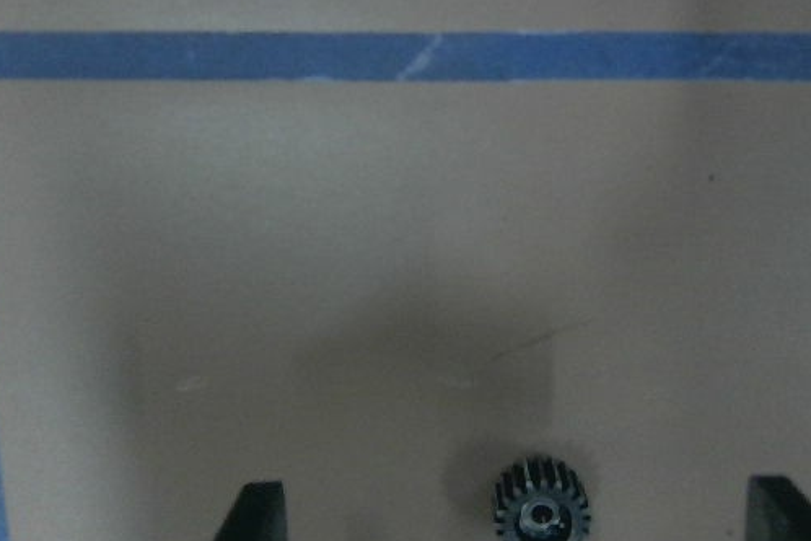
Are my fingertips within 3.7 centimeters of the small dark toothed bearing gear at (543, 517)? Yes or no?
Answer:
Yes.
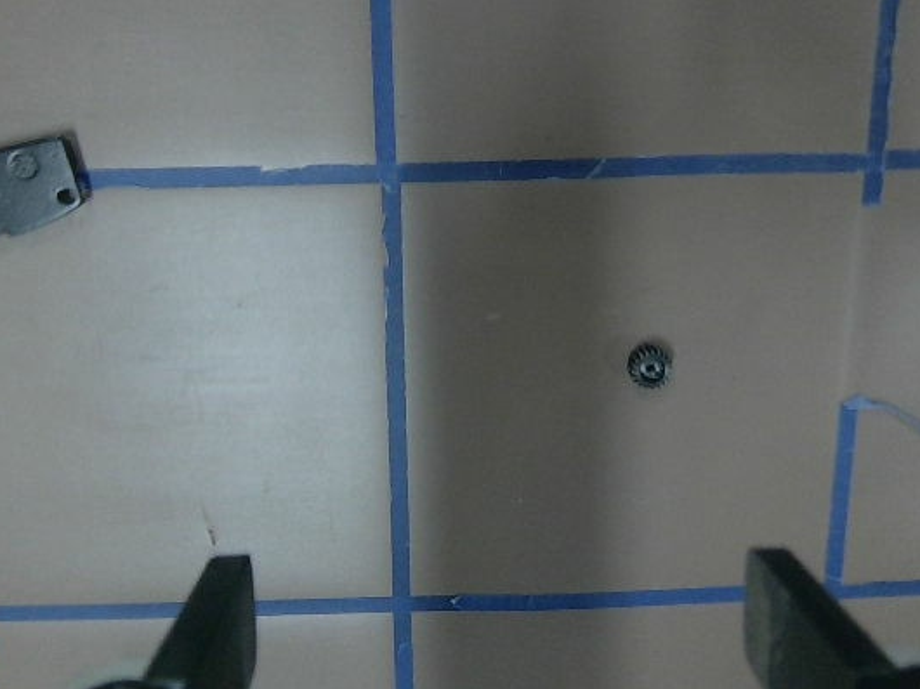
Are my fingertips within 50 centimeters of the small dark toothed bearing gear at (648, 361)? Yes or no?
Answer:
Yes.
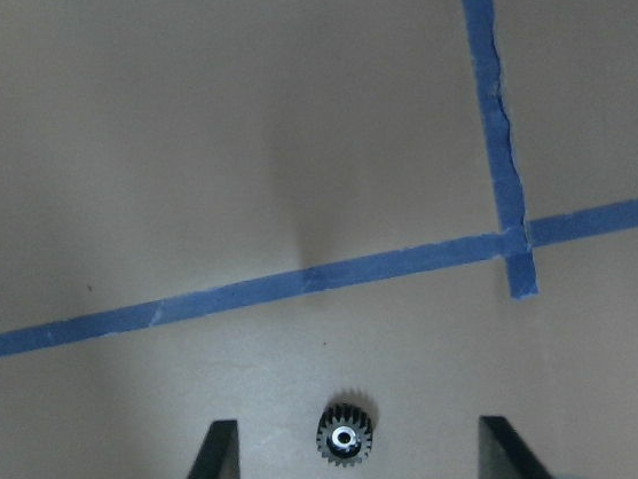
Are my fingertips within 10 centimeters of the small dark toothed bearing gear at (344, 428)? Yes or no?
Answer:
Yes.
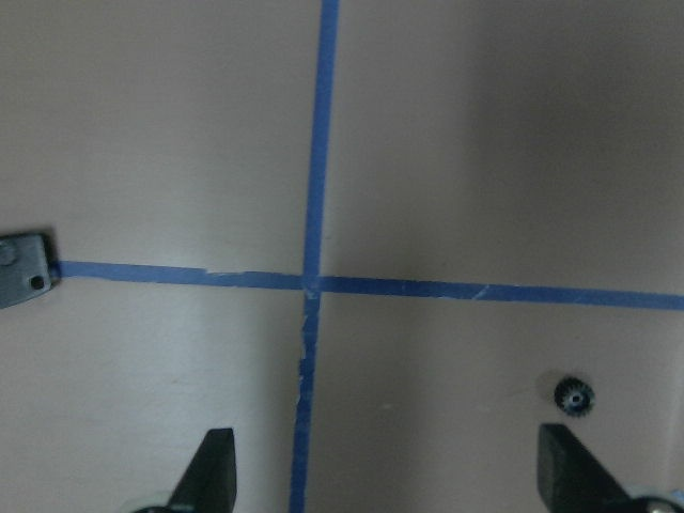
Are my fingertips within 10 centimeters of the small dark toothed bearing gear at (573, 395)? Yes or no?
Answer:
No.
